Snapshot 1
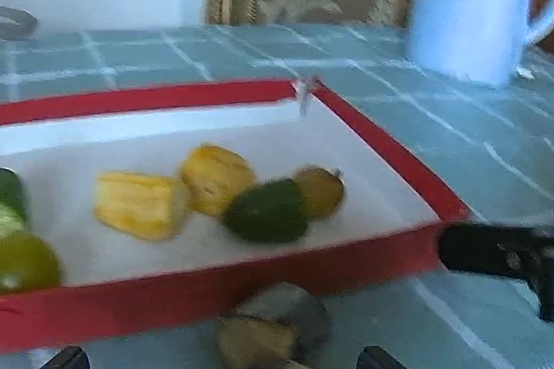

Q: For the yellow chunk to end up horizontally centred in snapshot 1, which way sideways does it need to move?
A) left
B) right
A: B) right
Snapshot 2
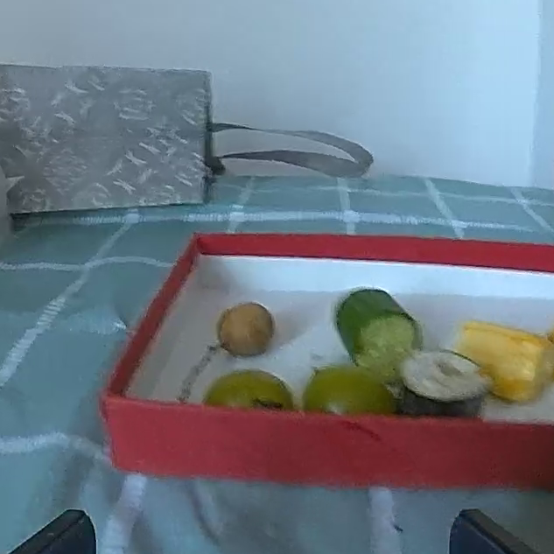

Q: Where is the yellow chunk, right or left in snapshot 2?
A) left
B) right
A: B) right
